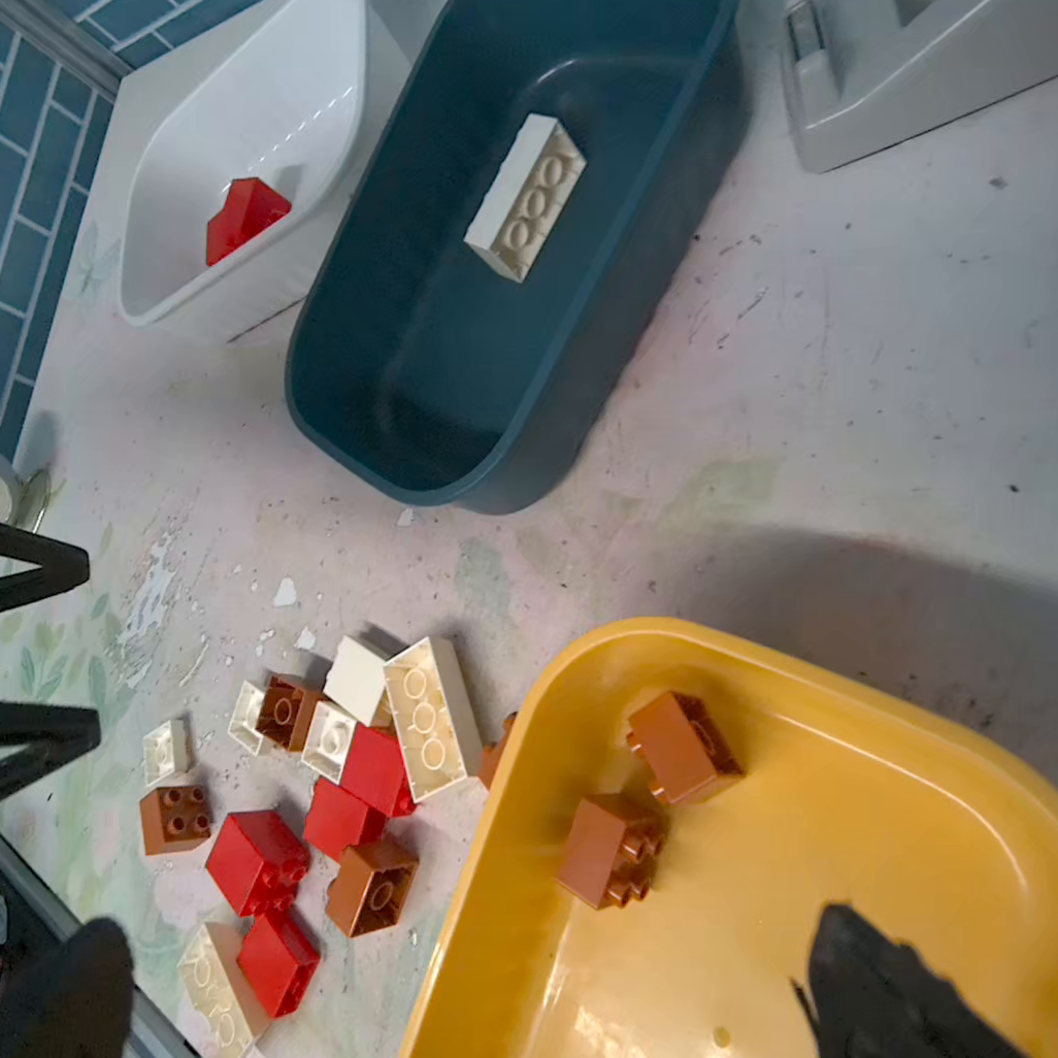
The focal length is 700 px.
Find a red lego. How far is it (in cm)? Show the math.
Pixel: (258, 863)
Edge pixels: (223, 822), (290, 903)
Size in pixels = sqrt((290 - 223)^2 + (903 - 822)^2) = 105 px
True size: about 5.3 cm
Depth = focal length * true size / size in pixels = 700 * 5.3 / 105 = 35.3 cm
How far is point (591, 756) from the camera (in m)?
0.270
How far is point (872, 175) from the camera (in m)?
0.273
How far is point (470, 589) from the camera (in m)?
0.347
